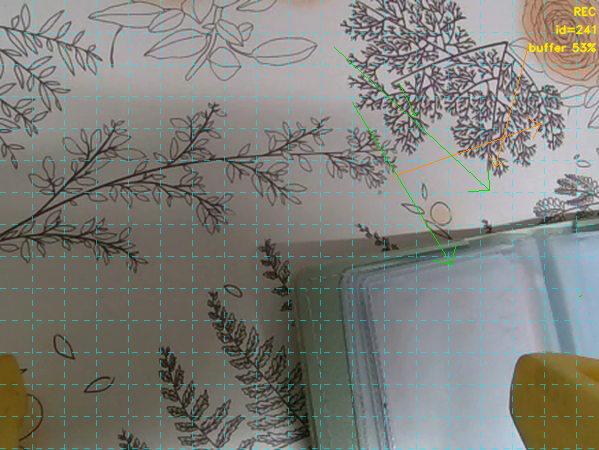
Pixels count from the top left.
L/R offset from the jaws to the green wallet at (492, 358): 5.9 cm to the right
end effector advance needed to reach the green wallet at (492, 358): 4.4 cm
